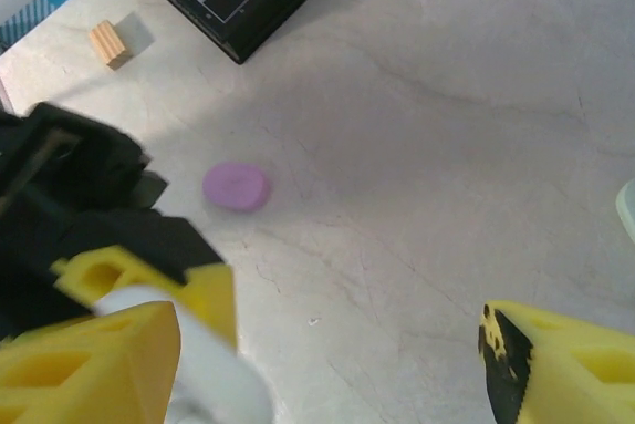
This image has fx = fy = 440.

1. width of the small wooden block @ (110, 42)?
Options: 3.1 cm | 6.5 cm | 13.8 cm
3.1 cm
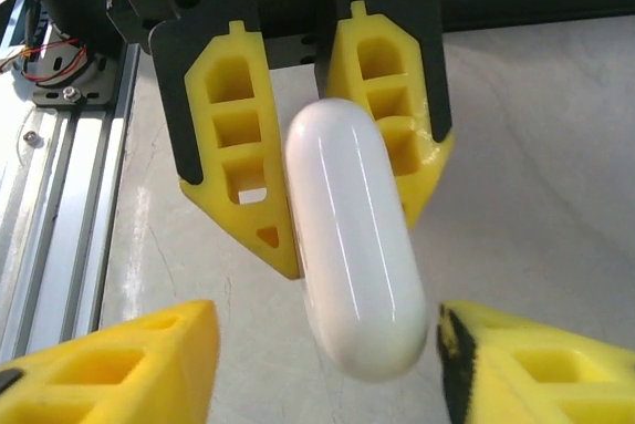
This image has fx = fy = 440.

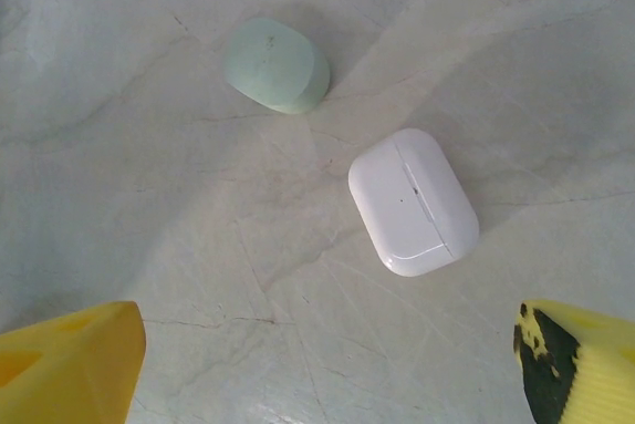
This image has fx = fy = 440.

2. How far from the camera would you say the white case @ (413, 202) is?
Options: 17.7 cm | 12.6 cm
17.7 cm
